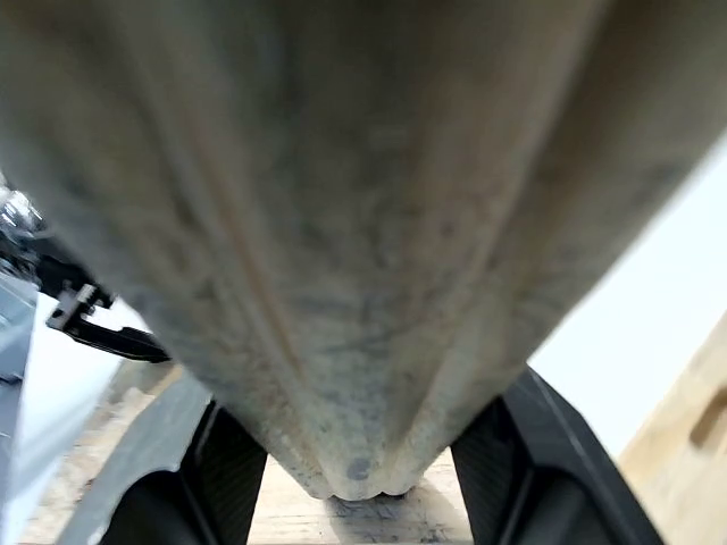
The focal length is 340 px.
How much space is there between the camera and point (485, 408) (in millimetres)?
64

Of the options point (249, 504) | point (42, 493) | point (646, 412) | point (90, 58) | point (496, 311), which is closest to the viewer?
point (90, 58)

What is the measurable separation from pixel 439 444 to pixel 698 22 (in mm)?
70

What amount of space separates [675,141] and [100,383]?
364mm

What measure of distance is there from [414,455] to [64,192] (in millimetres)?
72

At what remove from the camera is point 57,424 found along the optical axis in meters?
0.272

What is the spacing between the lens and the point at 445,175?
0.035 metres

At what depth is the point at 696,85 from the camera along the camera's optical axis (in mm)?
31

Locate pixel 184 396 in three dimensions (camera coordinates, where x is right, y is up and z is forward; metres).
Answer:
(-0.033, -0.019, 0.064)

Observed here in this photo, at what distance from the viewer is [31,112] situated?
2.9 centimetres

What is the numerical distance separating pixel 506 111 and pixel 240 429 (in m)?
0.066

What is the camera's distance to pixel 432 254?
0.040m

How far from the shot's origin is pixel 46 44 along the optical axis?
0.027m

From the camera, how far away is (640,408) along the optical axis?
140 millimetres

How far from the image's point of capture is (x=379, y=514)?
0.372 feet

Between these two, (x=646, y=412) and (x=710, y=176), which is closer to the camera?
(x=646, y=412)

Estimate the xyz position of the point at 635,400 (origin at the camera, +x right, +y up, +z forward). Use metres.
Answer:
(0.113, -0.044, 0.142)

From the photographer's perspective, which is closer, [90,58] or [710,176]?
[90,58]

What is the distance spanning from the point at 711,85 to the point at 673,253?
0.196m

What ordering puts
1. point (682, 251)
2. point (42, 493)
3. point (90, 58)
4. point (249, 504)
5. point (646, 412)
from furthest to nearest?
point (42, 493)
point (682, 251)
point (646, 412)
point (249, 504)
point (90, 58)

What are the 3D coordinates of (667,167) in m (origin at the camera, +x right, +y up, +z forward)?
(0.032, 0.013, 0.036)

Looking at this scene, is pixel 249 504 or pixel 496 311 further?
pixel 249 504

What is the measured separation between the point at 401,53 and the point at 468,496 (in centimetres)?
7.8
